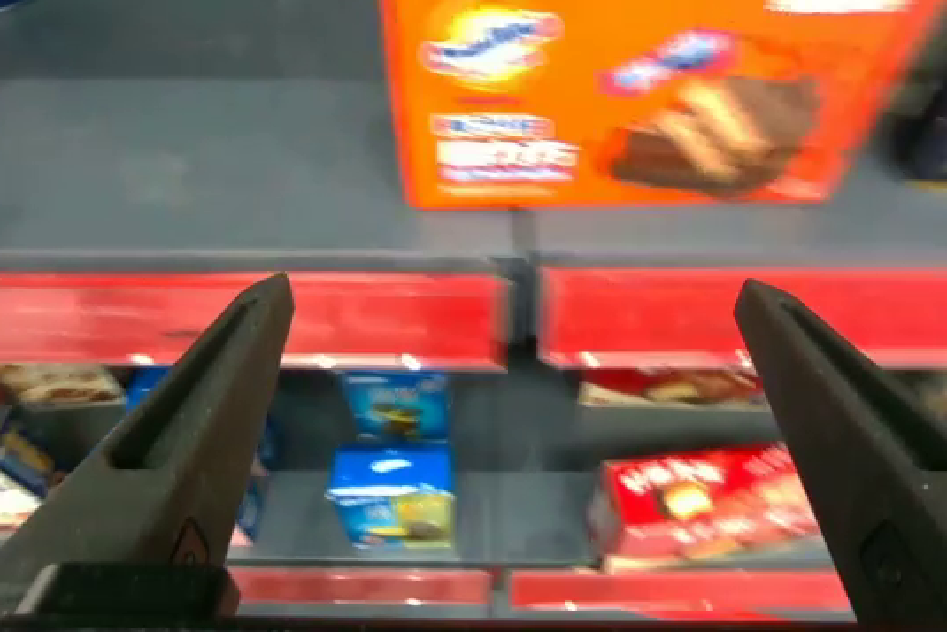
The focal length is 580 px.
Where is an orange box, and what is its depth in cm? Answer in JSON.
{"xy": [623, 100], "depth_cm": 21.8}
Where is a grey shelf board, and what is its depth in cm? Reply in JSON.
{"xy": [154, 130], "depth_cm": 29.6}
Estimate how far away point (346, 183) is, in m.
0.269
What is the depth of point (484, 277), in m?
0.235
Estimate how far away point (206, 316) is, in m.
0.240
